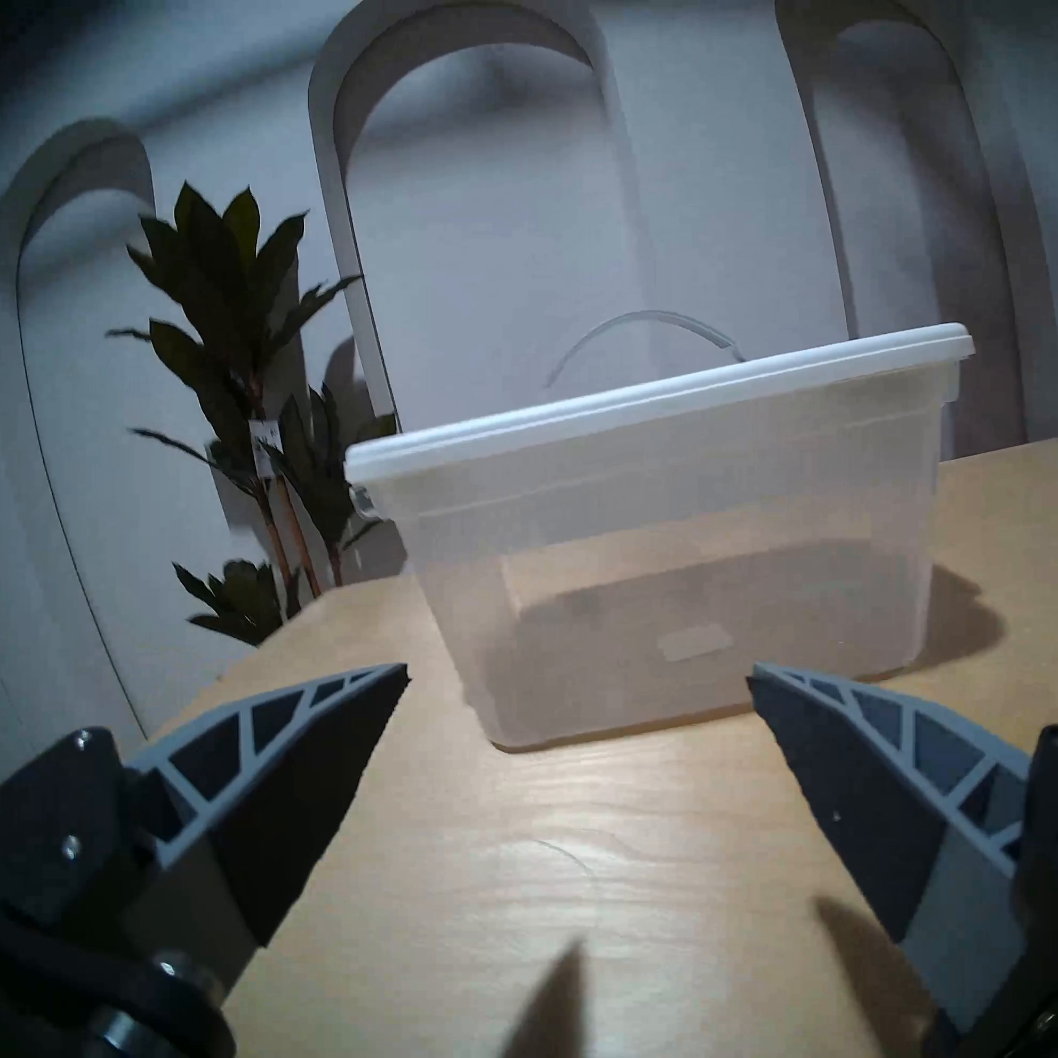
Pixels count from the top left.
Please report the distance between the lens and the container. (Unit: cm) 22.5 centimetres.
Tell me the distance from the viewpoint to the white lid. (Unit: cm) 19.7 centimetres.
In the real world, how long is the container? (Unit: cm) 23.5 centimetres.
